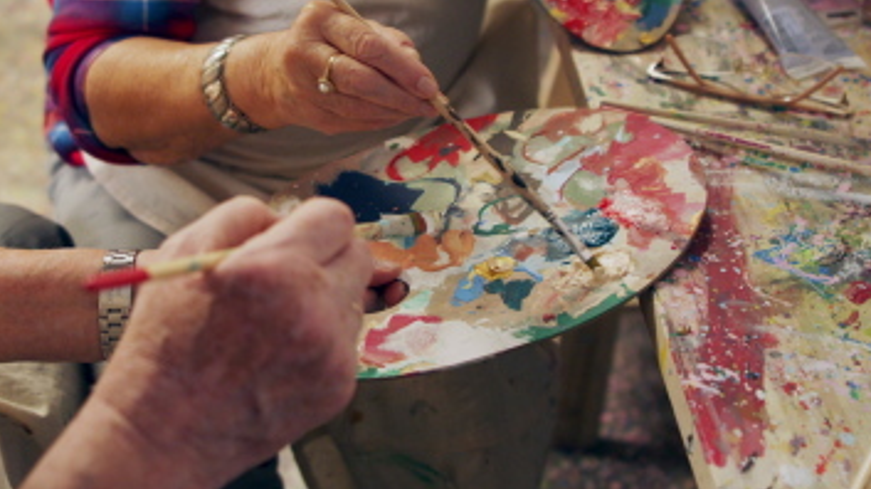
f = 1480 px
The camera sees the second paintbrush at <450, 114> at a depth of 36 inches.
